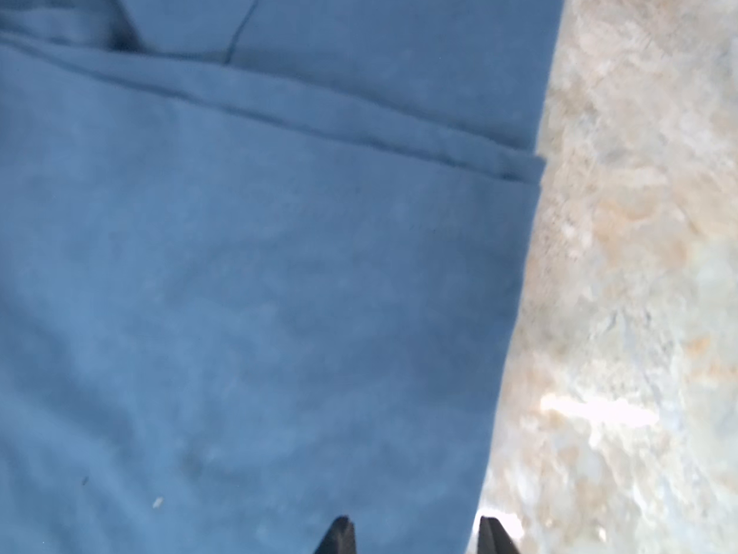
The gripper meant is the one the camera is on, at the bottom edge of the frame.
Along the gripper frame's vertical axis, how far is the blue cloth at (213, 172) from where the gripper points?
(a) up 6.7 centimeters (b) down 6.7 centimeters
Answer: a
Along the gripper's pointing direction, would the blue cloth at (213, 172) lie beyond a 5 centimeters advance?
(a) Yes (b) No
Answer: a
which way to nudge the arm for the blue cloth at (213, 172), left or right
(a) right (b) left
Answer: b
